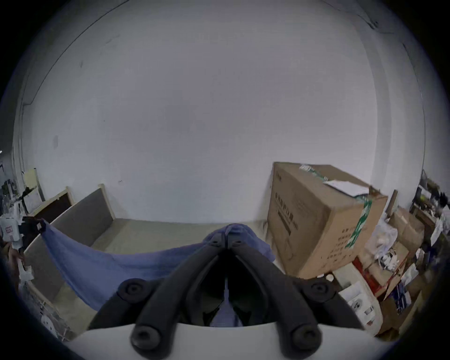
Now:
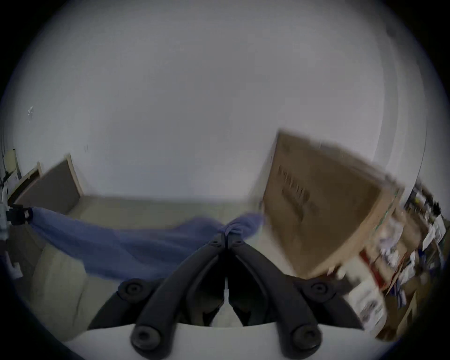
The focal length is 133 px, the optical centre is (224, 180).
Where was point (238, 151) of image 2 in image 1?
[243, 184]
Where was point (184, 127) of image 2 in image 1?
[202, 170]
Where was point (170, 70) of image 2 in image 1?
[186, 127]
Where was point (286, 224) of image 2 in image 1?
[281, 237]
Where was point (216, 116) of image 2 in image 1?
[225, 161]
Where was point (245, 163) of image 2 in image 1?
[250, 192]
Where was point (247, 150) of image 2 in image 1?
[250, 182]
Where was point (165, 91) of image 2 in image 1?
[185, 144]
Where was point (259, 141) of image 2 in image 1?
[259, 175]
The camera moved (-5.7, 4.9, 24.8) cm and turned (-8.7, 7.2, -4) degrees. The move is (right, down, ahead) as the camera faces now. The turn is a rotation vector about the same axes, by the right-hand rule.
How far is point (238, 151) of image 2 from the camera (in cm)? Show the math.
In image 1: (243, 184)
Lens distortion: small
With the camera's turn undone = (243, 184) rotated by (8.7, -7.2, 4) degrees = (227, 165)
Parallax in y = 165 − 151 = 14 px
Pixels from centre = 165 − 180 = -15 px
Depth = (focal length × move down − pixels from centre × move ahead) / parallax = (133 × 4.9 − (-15) × 24.8) / 14 = (651.7 − (-372)) / 14 = 1023.7 / 14 = 73.1 cm
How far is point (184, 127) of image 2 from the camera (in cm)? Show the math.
In image 1: (202, 170)
Lens distortion: too large to triangulate
Estimated depth ≈ 62.9 cm
